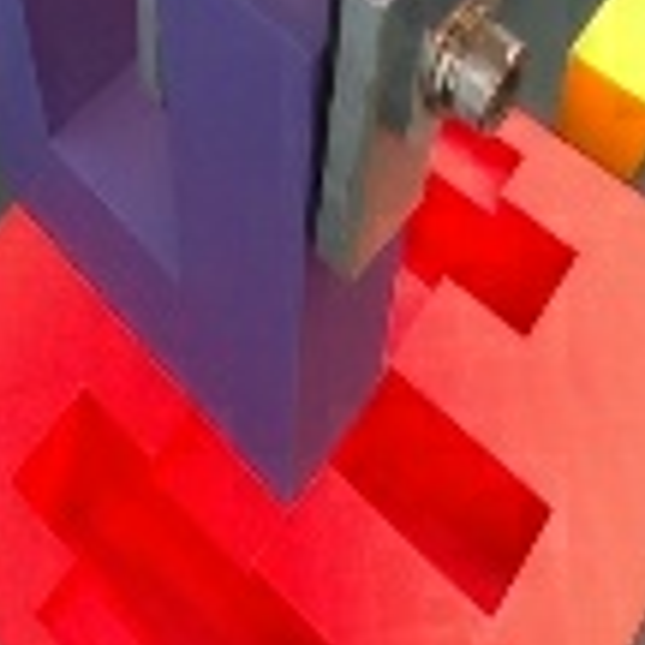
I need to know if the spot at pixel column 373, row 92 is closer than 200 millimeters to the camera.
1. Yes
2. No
1. Yes
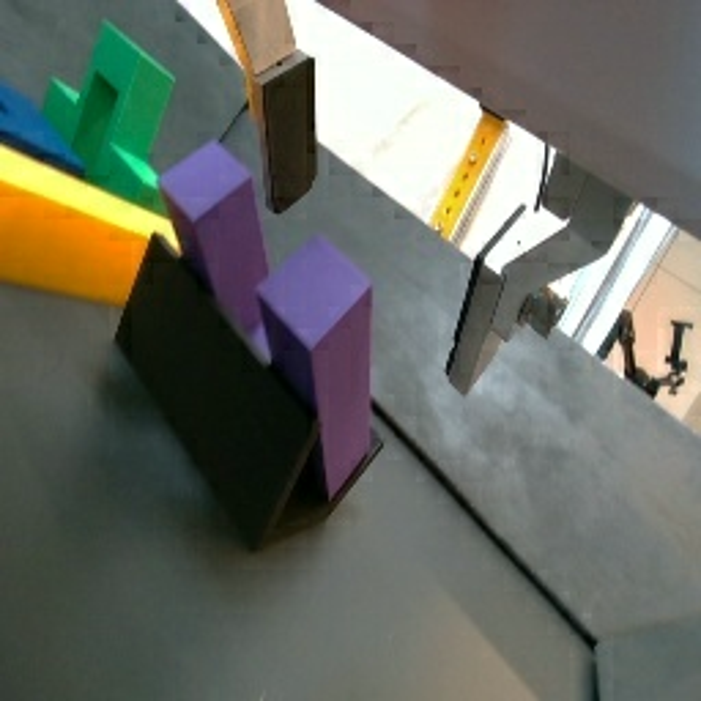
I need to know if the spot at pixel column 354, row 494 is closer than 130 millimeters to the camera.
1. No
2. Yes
1. No
